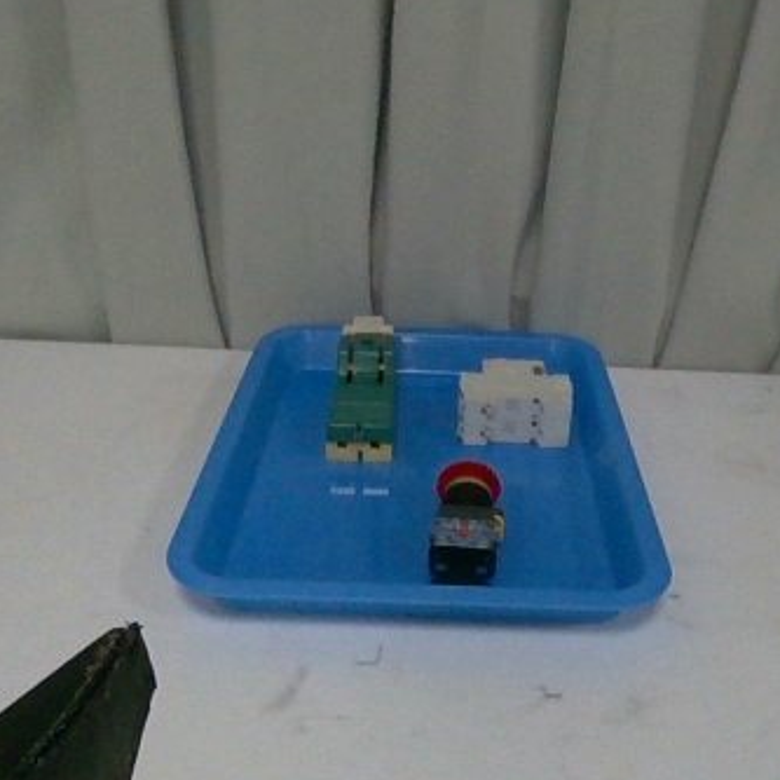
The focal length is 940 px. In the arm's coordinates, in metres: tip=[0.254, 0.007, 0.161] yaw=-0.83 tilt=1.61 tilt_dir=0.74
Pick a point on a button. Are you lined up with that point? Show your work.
Button: pixel (467, 523)
Going straight down, the gripper lands: below the image
Error right in the image ≈ 0.018 m
Error up in the image ≈ 0.347 m
Image right, in the arm's axes = (cos(yaw), sin(yaw)) = (cos(-0.83), sin(-0.83)) = (0.675, -0.738)
Image up, in the arm's axes = (-sin(yaw), cos(yaw)) = (0.738, 0.675)
Move = error right * image right + error up * image up = 0.018 * (0.675, -0.738) + 0.347 * (0.738, 0.675) = (0.268, 0.221) m
Target = tip + move = (0.254, 0.007) + (0.268, 0.221) = (0.522, 0.228) m
Length of the move = sqrt(0.268^2 + 0.221^2) = 0.347 m
Lined up (within 0.02 m)? 0.347 >= 0.02, so no
